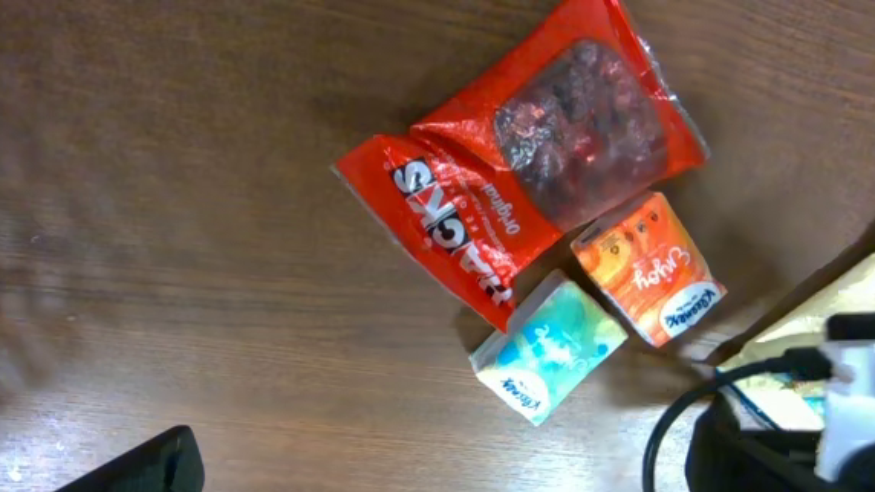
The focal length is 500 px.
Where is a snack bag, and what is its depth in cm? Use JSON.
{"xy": [566, 130], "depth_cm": 23.3}
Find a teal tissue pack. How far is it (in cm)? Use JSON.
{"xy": [533, 364], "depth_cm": 27.0}
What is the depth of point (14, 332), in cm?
26.4
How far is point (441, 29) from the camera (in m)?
0.245
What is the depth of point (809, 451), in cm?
23.0
